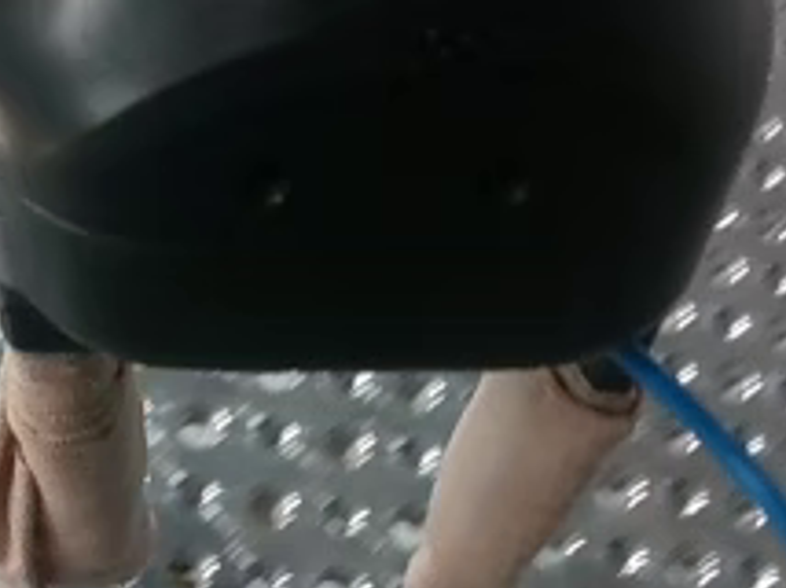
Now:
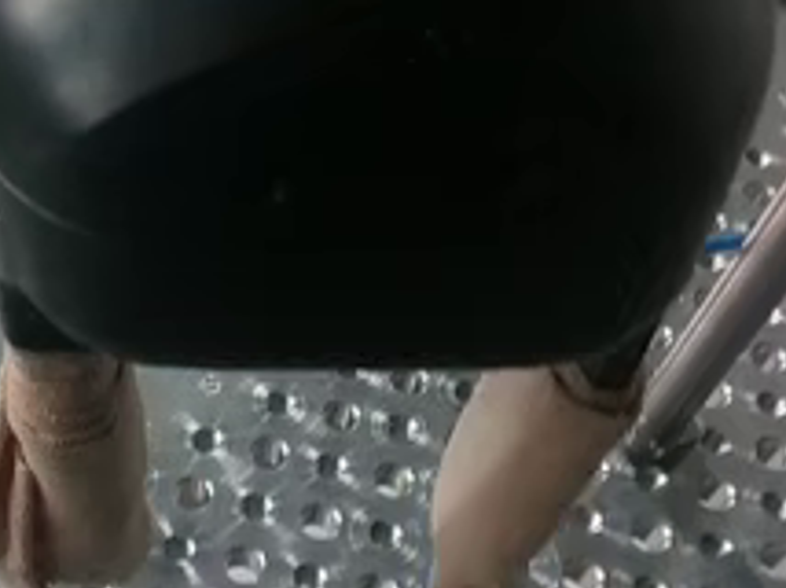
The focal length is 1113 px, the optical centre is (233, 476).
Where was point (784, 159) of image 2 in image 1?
out of view
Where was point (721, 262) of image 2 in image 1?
out of view
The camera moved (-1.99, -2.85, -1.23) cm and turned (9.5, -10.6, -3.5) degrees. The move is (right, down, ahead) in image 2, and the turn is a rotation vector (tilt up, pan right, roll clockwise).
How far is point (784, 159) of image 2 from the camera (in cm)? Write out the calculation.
In image 1: out of view, so can't triangulate
Depth by eye ≈ 31.1 cm
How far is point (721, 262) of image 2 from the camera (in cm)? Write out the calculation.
In image 1: out of view, so can't triangulate
Depth by eye ≈ 29.0 cm
